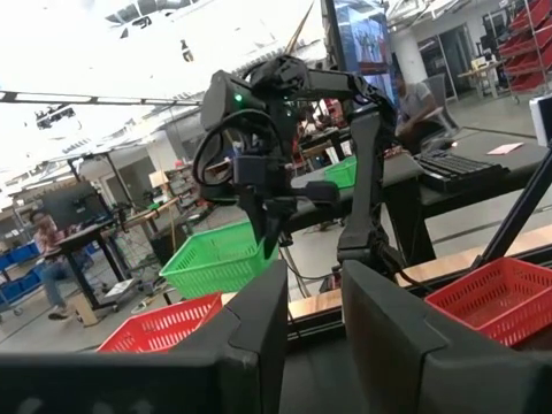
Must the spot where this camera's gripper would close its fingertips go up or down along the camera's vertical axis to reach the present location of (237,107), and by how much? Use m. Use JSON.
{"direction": "up", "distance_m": 0.142}

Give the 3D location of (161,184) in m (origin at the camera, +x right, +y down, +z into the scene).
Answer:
(-1.497, -0.294, 4.902)

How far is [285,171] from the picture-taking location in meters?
0.484

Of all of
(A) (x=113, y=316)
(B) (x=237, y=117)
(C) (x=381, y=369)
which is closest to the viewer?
(C) (x=381, y=369)

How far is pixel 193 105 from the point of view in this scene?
5067 mm

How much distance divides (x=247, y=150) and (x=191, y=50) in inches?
178.38

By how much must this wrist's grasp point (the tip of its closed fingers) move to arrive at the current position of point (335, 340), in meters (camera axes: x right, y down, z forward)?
(0.089, 0.208, 0.519)

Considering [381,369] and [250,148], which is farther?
[250,148]

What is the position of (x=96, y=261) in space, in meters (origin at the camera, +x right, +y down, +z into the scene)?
(-1.995, 0.606, 4.136)

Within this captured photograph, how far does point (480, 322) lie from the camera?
0.524 metres

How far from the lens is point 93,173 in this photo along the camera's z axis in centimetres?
485.8

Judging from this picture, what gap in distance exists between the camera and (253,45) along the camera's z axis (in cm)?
447.4

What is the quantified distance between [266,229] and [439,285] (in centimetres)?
34.8

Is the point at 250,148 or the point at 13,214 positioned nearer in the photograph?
the point at 250,148

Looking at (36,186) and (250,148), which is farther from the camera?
(36,186)

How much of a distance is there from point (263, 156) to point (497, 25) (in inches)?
197.52

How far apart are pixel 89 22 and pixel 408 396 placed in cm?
475.8

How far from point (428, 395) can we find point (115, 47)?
16.325 ft

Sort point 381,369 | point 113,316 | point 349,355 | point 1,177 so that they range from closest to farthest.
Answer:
point 381,369, point 349,355, point 113,316, point 1,177

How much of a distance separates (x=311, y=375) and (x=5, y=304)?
5576 millimetres

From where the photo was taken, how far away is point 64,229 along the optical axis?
376.0 cm

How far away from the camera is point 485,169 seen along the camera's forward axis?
2.896 ft

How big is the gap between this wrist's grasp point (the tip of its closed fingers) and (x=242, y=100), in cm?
38.7

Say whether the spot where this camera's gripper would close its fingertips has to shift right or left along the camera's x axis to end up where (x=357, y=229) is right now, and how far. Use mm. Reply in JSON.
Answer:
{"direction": "right", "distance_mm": 123}

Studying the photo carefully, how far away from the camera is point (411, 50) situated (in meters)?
4.396

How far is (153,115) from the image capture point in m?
5.045

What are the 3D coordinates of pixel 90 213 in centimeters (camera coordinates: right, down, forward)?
(-196.8, 6.7, 395.9)
